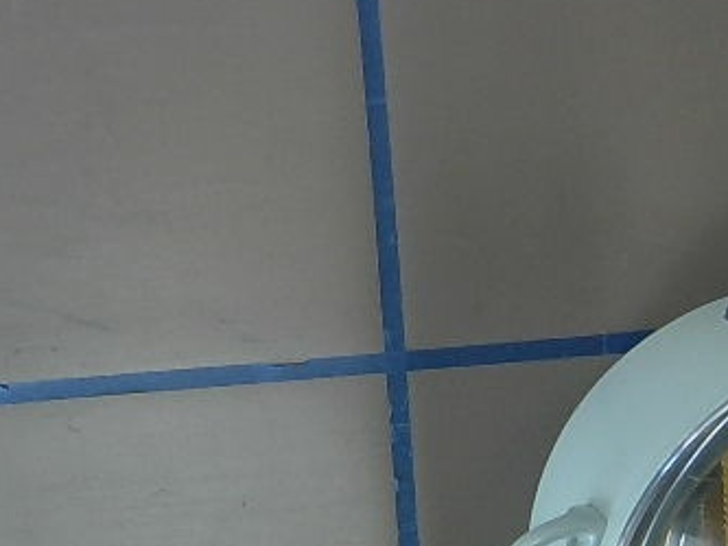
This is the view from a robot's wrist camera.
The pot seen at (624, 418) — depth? Approx. 0.399 metres
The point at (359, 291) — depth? Approx. 0.479 metres
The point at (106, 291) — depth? Approx. 0.476 metres
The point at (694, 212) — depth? Approx. 0.479 metres
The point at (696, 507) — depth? Approx. 0.427 metres
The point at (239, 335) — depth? Approx. 0.479 metres
